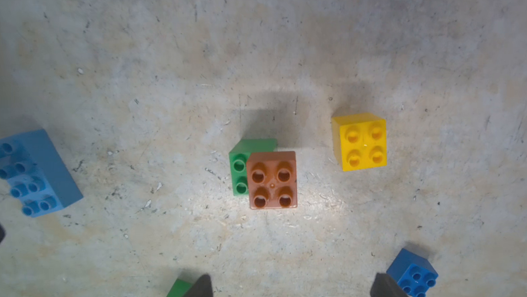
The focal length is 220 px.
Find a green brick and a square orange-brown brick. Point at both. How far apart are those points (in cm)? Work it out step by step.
Green brick: pixel (247, 149), depth ~ 16.5 cm
Square orange-brown brick: pixel (270, 166), depth ~ 14.2 cm
Offset across the image ~ 2.1 cm
Depth offset = 16.5 - 14.2 = 2.3 cm
Total distance = sqrt(offset across the image**2 + depth offset**2) = sqrt(2.1**2 + 2.3**2) = 3.1 cm
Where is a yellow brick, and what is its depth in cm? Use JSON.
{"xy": [359, 135], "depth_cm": 15.4}
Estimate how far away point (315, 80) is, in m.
0.184
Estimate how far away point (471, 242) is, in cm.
22.7
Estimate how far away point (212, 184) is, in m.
0.208
